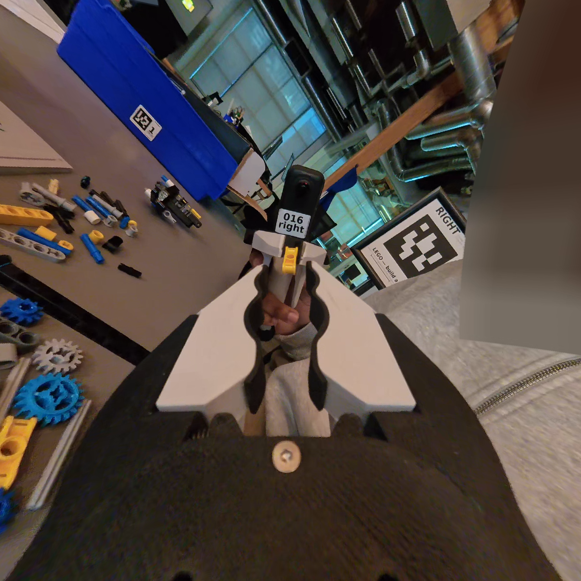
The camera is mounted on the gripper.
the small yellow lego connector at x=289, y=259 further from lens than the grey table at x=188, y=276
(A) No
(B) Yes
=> A
